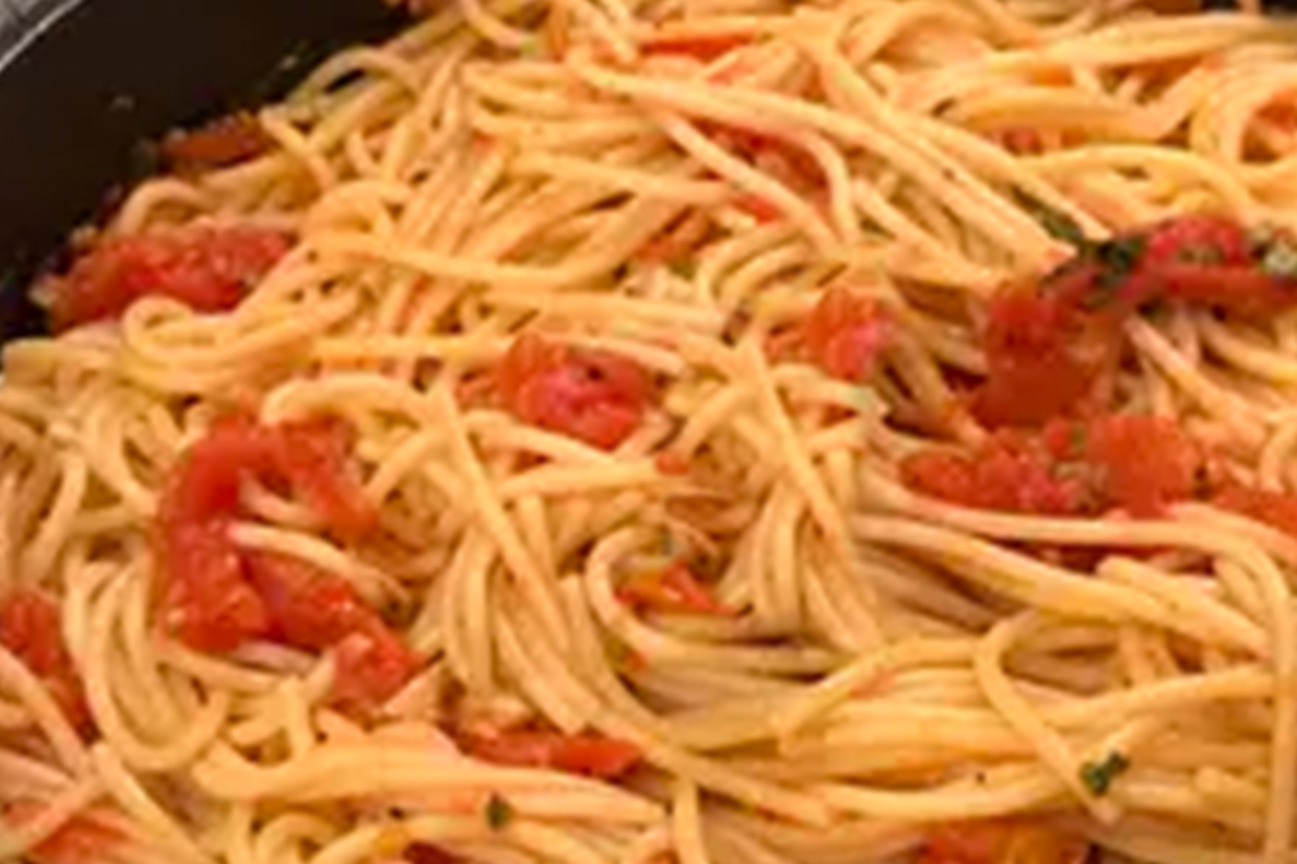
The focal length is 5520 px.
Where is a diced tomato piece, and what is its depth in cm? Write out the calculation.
Pixel: (1115, 286)
Edge pixels: (987, 368), (1296, 238)
Size in the image = sqrt((1296 - 987)^2 + (368 - 238)^2) = 335 px
Actual size: about 4.8 cm
Depth = focal length * actual size / size in the image = 5520 * 4.8 / 335 = 79.1 cm
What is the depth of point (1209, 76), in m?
0.844
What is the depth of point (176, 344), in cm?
80.2
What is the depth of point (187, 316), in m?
0.810
